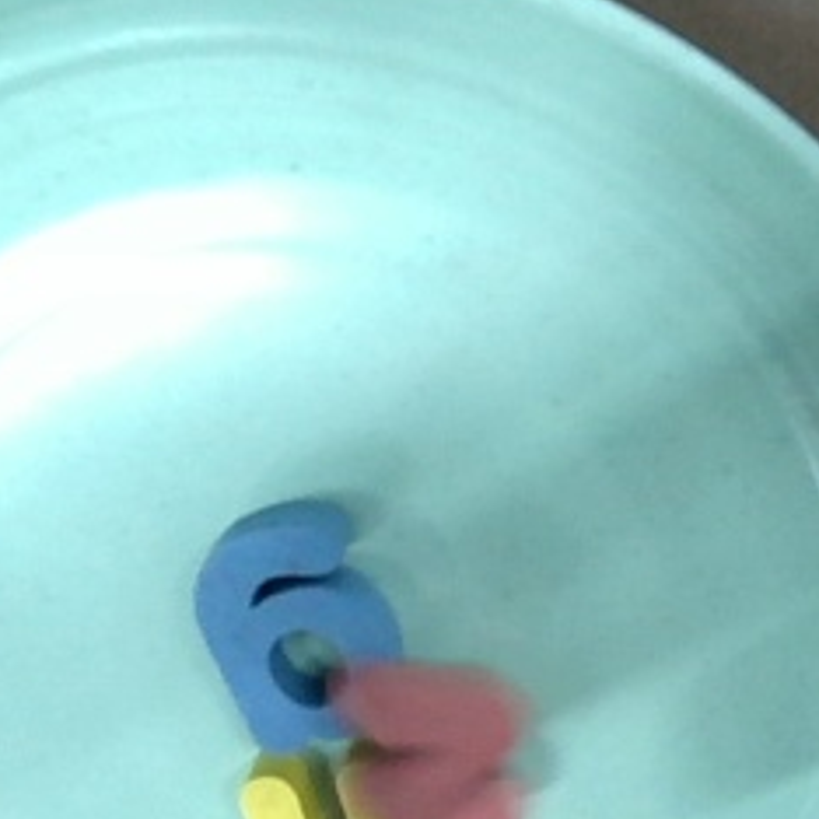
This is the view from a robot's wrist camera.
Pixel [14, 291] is 0.0 centimeters above the table.
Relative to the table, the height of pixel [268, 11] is 1.5 centimeters.
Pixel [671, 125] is 2.0 centimeters above the table.
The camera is 17.0 centimeters above the table.
